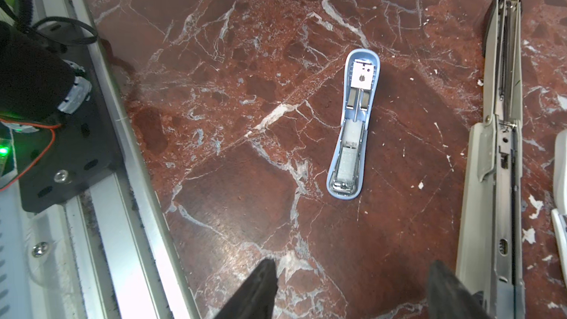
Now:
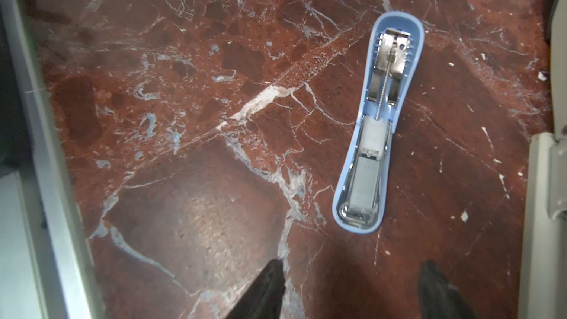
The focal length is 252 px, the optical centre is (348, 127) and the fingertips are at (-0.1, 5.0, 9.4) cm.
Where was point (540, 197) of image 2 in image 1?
[473, 168]
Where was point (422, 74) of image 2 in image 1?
[390, 87]
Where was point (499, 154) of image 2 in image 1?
[447, 141]
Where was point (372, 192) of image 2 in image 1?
[352, 170]
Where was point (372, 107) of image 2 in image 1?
[351, 113]
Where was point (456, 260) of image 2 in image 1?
[415, 215]
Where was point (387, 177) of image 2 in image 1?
[364, 161]
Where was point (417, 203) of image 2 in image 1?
[386, 178]
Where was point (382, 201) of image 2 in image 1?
[360, 177]
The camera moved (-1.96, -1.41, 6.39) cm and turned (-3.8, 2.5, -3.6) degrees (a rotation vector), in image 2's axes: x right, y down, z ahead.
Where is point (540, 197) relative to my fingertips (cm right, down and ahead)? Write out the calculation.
Same point in image 1: (473, 168)
Lens distortion: small
Without the rotation = (473, 168) rotated by (3.8, -2.5, 3.6) degrees = (456, 158)
Parallax in x = 456 - 540 = -84 px
Pixels from centre = 456 - 348 = 108 px
Depth = (focal length * move right - pixels from centre * move ahead) / parallax = (252 * (-1.96) - 108 * 6.39) / (-84) = (-493.92 - 690.12) / (-84) = -1184.04 / (-84) = 14.1 cm
Right of the camera ~ 10.8 cm
Down from the camera ~ 3.6 cm
From the fingertips = (right, down, depth) - fingertips = (10.8, 3.6, 14.1) - (-0.1, 5.0, 9.4) = (10.9, -1.4, 4.7) cm
Between the fingers? no
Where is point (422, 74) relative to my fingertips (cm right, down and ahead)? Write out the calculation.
Same point in image 1: (390, 87)
Lens distortion: small
Without the rotation = (390, 87) rotated by (3.8, -2.5, 3.6) degrees = (382, 72)
Parallax in x = 382 - 422 = -40 px
Pixels from centre = 382 - 348 = 34 px
Depth = (focal length * move right - pixels from centre * move ahead) / parallax = (252 * (-1.96) - 34 * 6.39) / (-40) = (-493.92 - 217.26) / (-40) = -711.18 / (-40) = 17.8 cm
Right of the camera ~ 5.3 cm
Down from the camera ~ -3.5 cm
From the fingertips = (right, down, depth) - fingertips = (5.3, -3.5, 17.8) - (-0.1, 5.0, 9.4) = (5.4, -8.5, 8.4) cm
Between the fingers? no
